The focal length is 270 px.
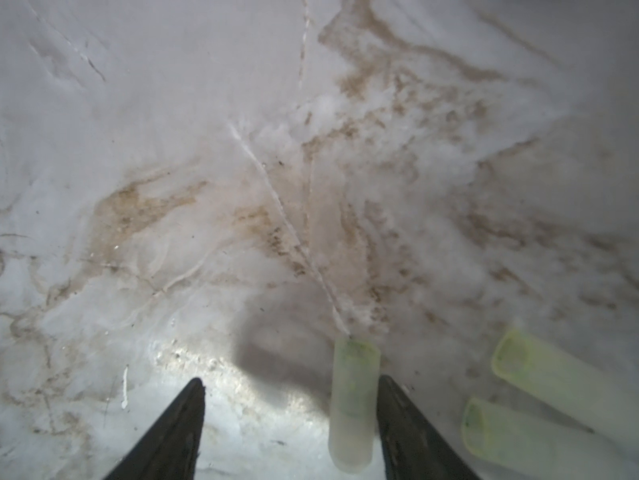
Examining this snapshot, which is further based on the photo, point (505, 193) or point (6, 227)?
point (6, 227)

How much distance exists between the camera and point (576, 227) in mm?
92

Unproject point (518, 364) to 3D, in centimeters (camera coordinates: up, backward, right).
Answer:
(-3.5, -8.9, 5.9)

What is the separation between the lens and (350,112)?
97mm

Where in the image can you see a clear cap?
(354, 398)

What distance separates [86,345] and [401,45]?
0.572 ft

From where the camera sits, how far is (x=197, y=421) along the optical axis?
0.278ft

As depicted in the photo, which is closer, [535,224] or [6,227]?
[535,224]

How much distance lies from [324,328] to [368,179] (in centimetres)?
5.3

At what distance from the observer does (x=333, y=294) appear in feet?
0.330

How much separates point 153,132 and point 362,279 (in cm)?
10.1

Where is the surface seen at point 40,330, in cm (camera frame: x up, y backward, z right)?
(-4.1, -11.7, -13.6)

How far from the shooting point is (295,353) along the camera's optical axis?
10.3 cm

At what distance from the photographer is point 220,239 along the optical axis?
0.343 ft

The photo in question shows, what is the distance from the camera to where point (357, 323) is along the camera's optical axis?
0.328ft

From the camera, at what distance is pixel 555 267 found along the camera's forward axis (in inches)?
3.65

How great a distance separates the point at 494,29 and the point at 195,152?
0.110 m
